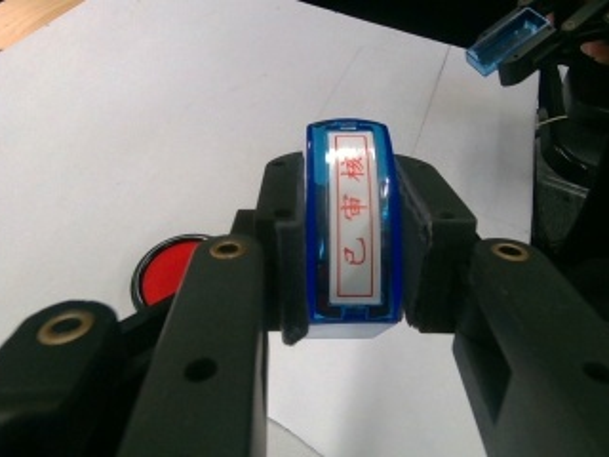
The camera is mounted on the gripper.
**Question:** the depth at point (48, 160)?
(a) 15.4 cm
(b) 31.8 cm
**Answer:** (b)

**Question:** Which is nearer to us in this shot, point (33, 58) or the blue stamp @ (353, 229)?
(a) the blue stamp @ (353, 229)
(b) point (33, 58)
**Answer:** (a)

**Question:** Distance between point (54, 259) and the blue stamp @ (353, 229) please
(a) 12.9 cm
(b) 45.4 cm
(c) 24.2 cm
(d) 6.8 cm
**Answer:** (c)

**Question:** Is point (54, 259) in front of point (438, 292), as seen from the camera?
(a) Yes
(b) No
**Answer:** (b)

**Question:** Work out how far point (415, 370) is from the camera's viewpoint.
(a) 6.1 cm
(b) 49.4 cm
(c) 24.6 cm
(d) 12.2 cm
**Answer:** (c)

